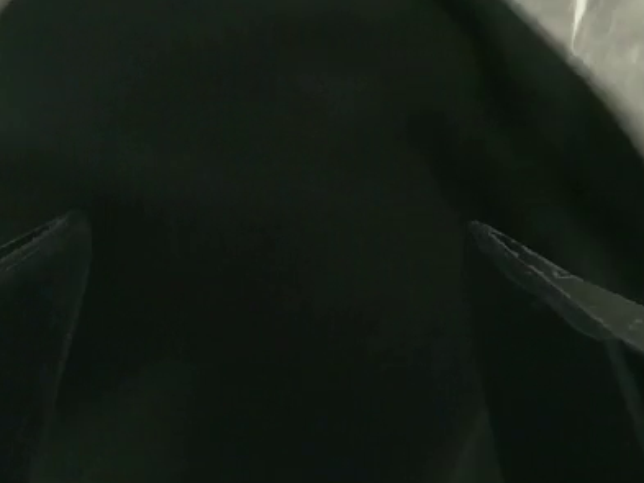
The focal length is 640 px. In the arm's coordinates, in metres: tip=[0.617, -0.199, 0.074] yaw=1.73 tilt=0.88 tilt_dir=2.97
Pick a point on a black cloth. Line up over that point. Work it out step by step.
Black cloth: at (241, 67)
Going straight down, the gripper lands at: (225, 207)
Gap right in the picture ~ 0.005 m
Gap up in the picture ~ 0.041 m
Picture right, in the arm's axes = (cos(yaw), sin(yaw)) = (cos(1.73), sin(1.73)) = (-0.159, 0.987)
Picture up, in the arm's axes = (-sin(yaw), cos(yaw)) = (-0.987, -0.159)
Move = gap right * picture right + gap up * picture up = 0.005 * (-0.159, 0.987) + 0.041 * (-0.987, -0.159) = (-0.041, -0.002) m
Goal = tip + move = (0.617, -0.199) + (-0.041, -0.002) = (0.576, -0.201) m
Distance to move = sqrt((-0.041)**2 + (-0.002)**2) = 0.041 m
Lined up before the move (within 0.02 m)? 0.041 >= 0.02, so no
